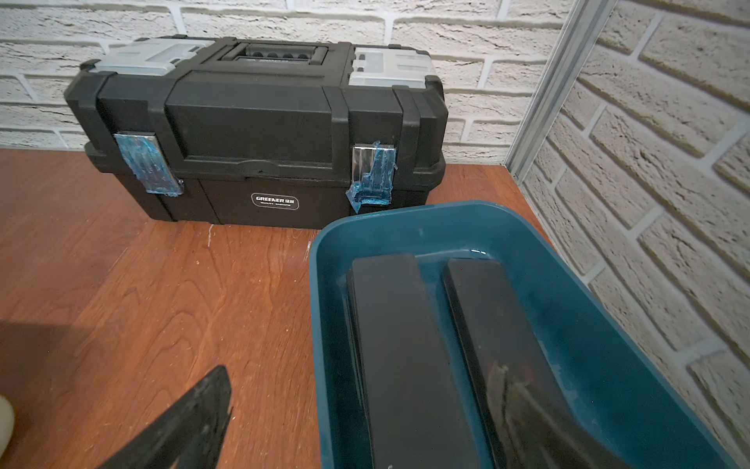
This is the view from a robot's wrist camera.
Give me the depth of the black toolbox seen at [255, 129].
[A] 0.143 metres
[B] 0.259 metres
B
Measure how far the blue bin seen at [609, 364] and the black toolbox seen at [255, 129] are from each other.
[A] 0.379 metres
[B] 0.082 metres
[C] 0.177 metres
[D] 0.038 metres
A
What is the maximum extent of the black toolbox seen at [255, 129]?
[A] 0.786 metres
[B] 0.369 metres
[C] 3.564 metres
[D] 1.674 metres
B
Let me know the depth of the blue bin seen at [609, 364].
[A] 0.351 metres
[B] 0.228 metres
B
